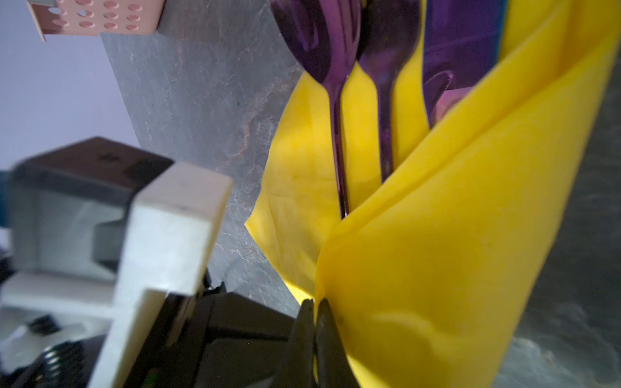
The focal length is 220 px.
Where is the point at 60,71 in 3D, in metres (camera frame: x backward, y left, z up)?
(-0.438, 0.510, 0.218)

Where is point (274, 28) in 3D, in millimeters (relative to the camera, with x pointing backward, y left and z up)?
(-113, 21, 77)

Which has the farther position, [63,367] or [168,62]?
[168,62]

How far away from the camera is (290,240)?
6.20 inches

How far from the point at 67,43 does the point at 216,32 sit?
53.7 centimetres

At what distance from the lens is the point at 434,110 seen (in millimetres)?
71

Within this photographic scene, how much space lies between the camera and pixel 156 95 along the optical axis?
0.29 m

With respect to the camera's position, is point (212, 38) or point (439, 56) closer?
point (439, 56)

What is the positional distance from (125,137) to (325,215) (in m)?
0.60

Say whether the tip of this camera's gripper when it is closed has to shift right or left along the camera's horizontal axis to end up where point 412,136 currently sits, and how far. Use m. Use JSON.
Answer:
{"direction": "right", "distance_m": 0.037}

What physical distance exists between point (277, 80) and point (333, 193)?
2.66 inches

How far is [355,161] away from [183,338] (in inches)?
4.32

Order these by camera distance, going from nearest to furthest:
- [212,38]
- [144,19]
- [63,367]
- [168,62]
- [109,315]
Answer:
1. [109,315]
2. [63,367]
3. [212,38]
4. [144,19]
5. [168,62]

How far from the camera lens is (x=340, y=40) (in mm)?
81

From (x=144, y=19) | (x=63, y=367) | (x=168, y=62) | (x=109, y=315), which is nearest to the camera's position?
(x=109, y=315)

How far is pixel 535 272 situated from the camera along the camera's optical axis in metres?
0.07

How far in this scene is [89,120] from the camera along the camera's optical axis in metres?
0.47

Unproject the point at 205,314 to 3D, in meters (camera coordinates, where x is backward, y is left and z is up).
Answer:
(-0.106, 0.053, -0.058)

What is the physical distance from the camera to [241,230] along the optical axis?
22.5 centimetres

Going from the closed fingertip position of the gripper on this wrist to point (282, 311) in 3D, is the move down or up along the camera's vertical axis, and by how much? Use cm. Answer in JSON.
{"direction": "down", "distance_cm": 6.4}

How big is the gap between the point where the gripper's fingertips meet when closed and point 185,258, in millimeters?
58

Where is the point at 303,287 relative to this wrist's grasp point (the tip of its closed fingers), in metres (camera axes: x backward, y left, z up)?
(-0.070, 0.006, -0.020)

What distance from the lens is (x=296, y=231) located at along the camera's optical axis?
148mm

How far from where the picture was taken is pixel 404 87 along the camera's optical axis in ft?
0.25

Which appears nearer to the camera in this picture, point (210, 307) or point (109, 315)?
point (109, 315)

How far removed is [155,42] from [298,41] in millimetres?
239

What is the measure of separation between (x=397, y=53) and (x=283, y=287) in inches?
7.33
